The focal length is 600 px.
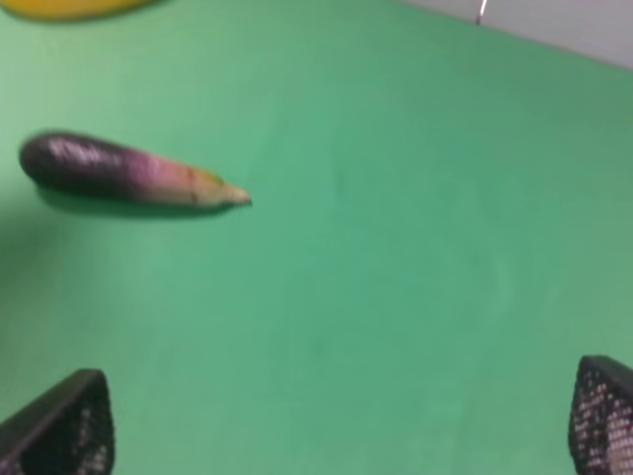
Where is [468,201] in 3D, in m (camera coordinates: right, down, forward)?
(0.122, -0.030, 0.492)

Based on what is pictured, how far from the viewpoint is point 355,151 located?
0.52 metres

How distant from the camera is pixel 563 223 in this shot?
48.6 centimetres

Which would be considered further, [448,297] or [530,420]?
[448,297]

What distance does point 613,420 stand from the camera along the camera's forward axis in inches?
4.00

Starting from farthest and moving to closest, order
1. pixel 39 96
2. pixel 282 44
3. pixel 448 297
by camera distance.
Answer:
pixel 282 44 > pixel 39 96 > pixel 448 297

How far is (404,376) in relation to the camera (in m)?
0.40

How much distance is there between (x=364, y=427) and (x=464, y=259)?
0.15m

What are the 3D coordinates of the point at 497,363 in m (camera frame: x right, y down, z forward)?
(0.121, 0.084, 0.409)

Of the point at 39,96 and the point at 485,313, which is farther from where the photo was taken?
the point at 39,96

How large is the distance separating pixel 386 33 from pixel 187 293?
1.155ft

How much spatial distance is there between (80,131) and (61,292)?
15.8cm

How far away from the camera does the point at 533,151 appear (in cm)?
53.2

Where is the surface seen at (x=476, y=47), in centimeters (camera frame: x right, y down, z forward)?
(16.0, -19.3, 61.4)

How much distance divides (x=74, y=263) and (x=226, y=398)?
0.15 metres

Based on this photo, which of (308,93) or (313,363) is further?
(308,93)

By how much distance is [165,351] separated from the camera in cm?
40.3

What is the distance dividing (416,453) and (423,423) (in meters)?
0.02

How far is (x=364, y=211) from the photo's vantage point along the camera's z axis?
48.0 centimetres

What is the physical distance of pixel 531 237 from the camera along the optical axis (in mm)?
475

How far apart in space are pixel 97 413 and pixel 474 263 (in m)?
0.38

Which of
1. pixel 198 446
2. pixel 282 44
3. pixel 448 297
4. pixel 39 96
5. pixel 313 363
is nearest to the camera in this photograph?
pixel 198 446

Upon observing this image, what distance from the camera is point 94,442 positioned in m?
0.10
